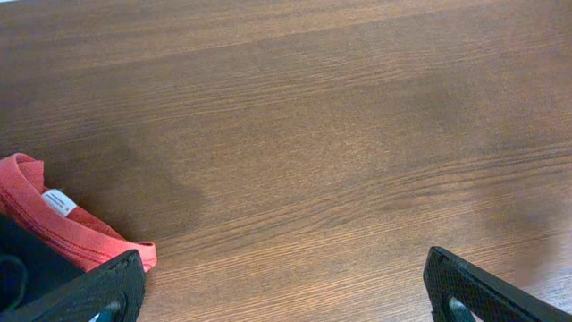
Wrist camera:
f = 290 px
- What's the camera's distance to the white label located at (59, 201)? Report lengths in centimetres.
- 25.6 cm
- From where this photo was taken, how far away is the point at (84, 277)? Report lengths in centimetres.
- 7.2 cm
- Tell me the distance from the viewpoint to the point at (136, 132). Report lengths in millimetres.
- 358 mm
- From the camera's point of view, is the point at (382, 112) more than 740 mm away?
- No
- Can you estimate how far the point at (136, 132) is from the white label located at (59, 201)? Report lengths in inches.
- 5.0 in
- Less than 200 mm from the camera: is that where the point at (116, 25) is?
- No
